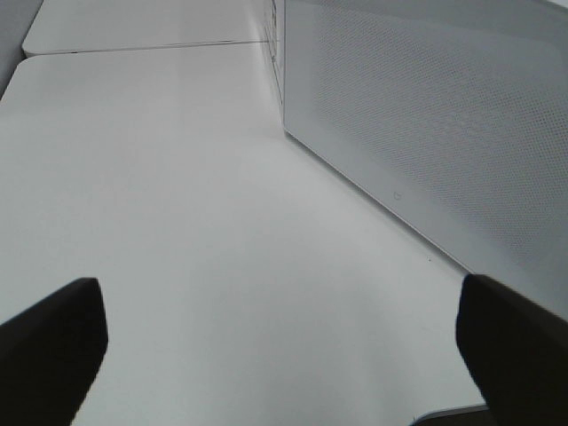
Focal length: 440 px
How distant is the surface at (160, 144) from the white perforated panel at (426, 134)? Tell me briefly.

My estimate is 325 millimetres.

What is the distance between the camera and the white perforated panel at (426, 134)? Tell me briefly.

356 millimetres or so.

Between the surface at (40, 298) and the surface at (339, 233), how far is it? Tell me briefly.

Looks like 289 millimetres.

